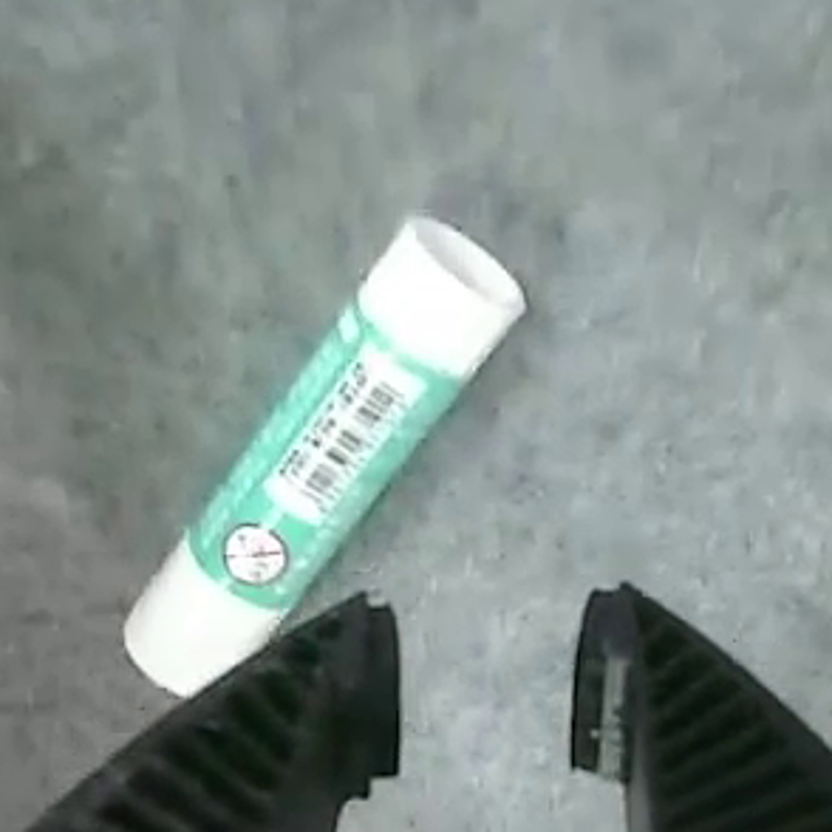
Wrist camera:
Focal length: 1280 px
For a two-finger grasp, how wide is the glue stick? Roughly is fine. 2 centimeters
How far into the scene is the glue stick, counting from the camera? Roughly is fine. 18 centimeters
